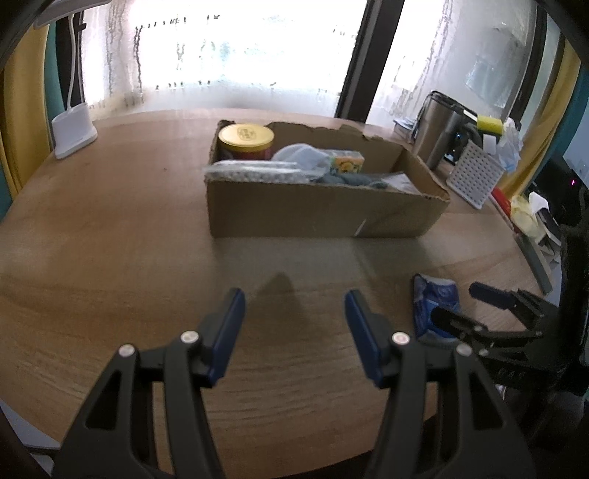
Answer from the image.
What is the true 3D distance from the spot at pixel (236,163) to the spot at pixel (337,93)? Tell me briefly. About 51.7 cm, straight-line.
How far from the camera would you say the spot at pixel (236,163) is? Tell me briefly. Close to 16.4 cm.
Taking depth into account, what's the distance between the spot at pixel (357,67) and the spot at pixel (191,132)? Tell me briefly. ~44.0 cm
Between the spot at pixel (183,86) and the spot at pixel (317,70), what's the distance? Tell me briefly. They're about 34.0 cm apart.
